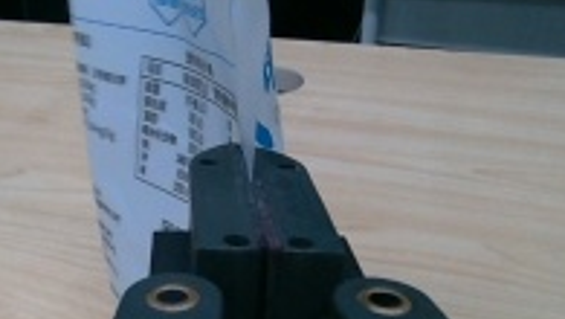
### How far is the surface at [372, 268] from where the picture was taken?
around 25.3cm

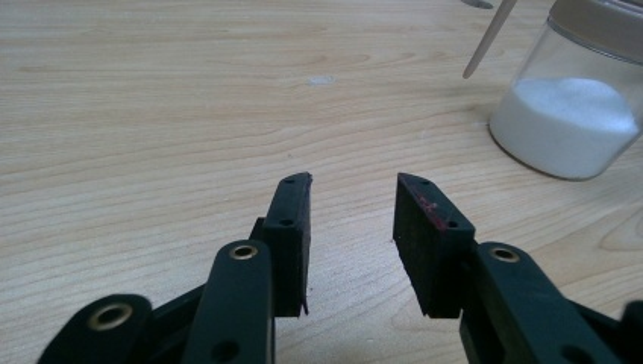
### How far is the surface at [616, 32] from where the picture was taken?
around 17.2cm

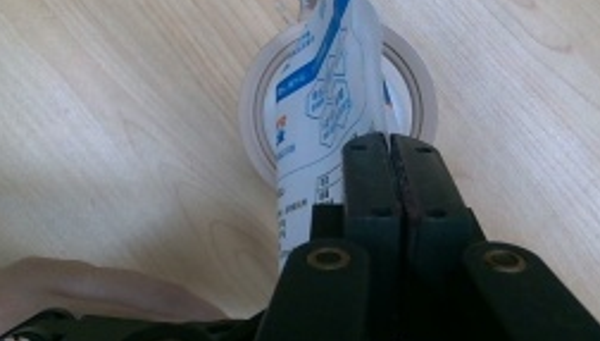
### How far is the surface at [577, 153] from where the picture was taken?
around 29.1cm

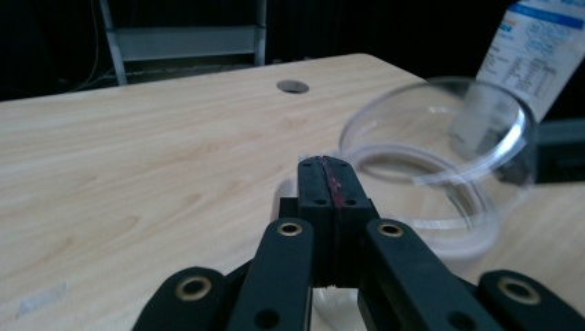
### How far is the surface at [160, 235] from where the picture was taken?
around 21.7cm

